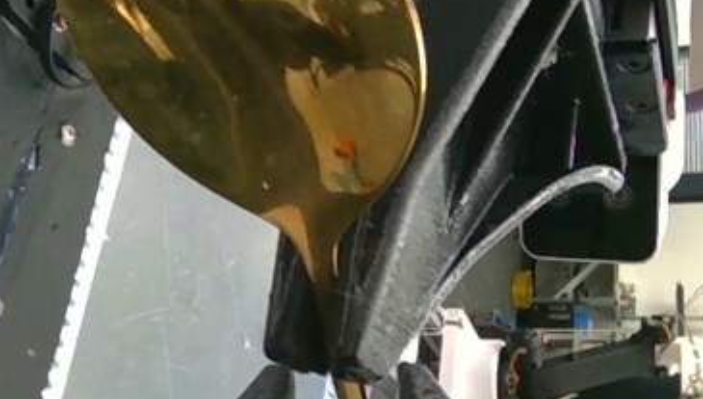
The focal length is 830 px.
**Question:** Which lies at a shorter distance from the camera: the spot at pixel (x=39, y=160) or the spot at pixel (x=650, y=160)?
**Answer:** spot at pixel (x=650, y=160)

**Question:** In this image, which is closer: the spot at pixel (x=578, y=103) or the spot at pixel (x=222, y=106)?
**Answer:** spot at pixel (x=222, y=106)

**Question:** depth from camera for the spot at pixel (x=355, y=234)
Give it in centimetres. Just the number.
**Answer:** 12.1

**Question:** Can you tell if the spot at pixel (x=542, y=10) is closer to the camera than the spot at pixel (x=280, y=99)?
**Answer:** No.

